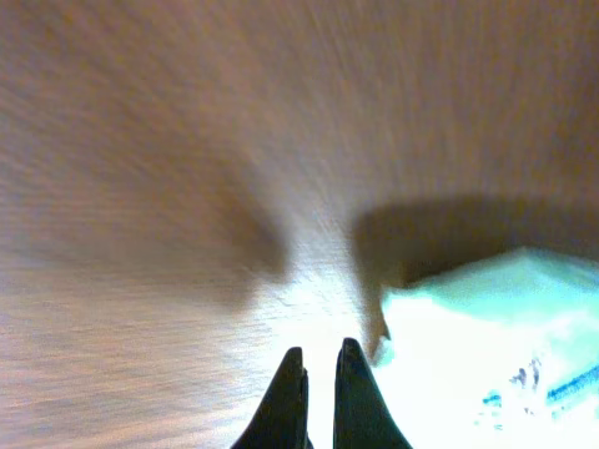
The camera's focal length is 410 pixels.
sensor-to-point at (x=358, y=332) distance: 12 cm
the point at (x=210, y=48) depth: 7 cm
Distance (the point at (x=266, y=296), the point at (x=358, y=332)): 3 cm
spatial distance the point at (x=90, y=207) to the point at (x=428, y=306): 9 cm
